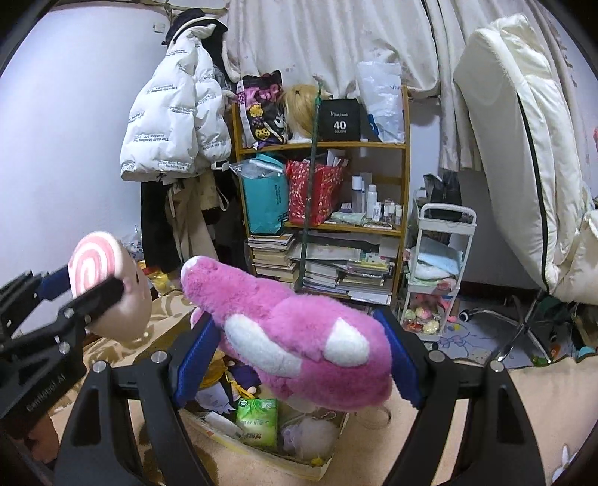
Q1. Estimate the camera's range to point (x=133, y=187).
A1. Roughly 96.1 centimetres.

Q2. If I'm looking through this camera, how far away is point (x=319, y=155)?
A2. Roughly 81.0 centimetres.

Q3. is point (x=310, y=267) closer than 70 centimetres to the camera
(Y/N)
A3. N.

